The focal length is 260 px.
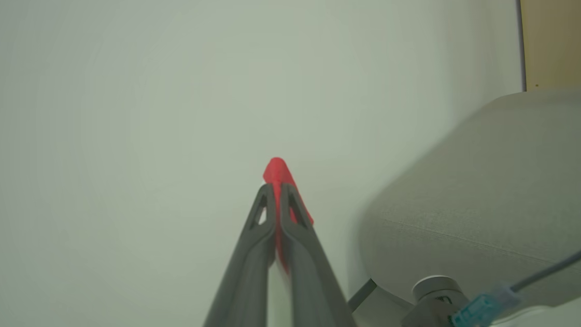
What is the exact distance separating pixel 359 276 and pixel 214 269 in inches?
18.84

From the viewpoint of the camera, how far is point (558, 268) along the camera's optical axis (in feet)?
1.263

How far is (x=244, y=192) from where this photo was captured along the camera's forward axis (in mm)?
541

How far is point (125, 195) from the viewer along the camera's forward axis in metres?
0.413

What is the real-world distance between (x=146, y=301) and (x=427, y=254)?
56.8 cm

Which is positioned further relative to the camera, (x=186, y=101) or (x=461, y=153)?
(x=461, y=153)

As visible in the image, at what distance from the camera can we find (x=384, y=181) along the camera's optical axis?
804 mm

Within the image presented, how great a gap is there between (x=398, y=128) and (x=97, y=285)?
84.1 centimetres

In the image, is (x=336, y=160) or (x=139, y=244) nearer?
(x=139, y=244)

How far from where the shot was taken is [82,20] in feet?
1.124

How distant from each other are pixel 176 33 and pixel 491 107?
4.027 feet

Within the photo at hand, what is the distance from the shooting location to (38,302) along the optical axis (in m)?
0.360

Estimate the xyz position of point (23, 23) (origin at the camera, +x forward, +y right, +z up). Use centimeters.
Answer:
(30.6, -36.7, 19.3)

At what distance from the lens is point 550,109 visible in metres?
0.810

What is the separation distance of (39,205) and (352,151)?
66.0 cm

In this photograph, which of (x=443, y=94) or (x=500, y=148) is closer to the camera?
(x=500, y=148)

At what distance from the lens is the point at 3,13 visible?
0.960 ft

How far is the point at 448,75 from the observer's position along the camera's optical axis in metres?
0.947

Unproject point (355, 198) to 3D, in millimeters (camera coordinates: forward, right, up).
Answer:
(741, 186, -101)

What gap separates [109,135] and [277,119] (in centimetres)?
31.6

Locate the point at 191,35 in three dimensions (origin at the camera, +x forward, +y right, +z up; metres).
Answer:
(0.432, -0.176, 0.227)

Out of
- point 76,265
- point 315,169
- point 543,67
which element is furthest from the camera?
point 543,67

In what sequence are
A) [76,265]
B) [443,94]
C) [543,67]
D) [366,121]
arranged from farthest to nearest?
[543,67], [443,94], [366,121], [76,265]
